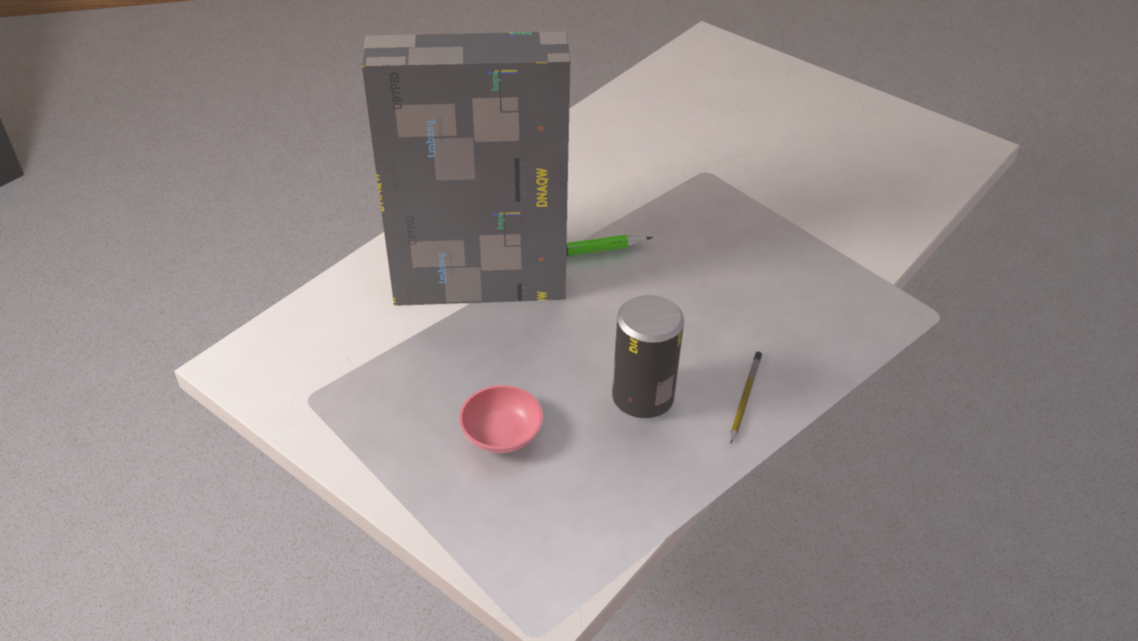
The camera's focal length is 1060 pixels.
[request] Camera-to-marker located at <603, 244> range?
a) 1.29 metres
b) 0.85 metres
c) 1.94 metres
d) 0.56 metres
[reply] a
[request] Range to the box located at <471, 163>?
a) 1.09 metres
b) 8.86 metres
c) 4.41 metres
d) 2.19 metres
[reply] a
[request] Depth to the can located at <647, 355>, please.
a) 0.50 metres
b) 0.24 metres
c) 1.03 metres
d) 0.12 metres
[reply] c
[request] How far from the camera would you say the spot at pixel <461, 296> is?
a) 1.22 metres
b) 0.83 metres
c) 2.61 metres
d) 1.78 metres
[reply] a
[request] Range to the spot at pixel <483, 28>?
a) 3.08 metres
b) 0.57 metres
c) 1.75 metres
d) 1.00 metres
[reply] a
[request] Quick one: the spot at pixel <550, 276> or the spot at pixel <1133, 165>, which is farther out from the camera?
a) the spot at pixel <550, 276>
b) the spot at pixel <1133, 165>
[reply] b
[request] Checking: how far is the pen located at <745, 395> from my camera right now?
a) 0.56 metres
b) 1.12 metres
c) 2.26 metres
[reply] b
